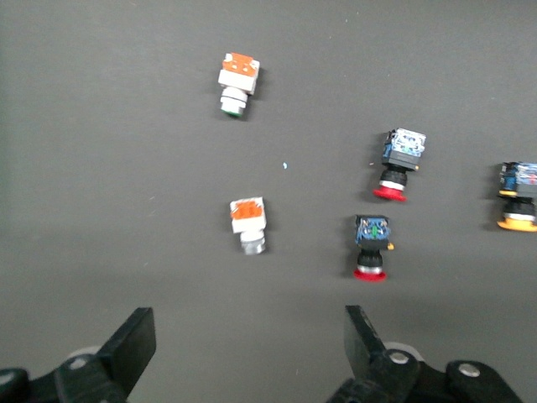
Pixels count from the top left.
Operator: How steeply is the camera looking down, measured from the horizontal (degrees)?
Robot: 81
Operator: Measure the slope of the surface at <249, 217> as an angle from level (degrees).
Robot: 6
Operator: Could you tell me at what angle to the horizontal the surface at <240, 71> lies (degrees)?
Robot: 1
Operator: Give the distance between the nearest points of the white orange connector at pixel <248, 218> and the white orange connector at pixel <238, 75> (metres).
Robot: 0.092
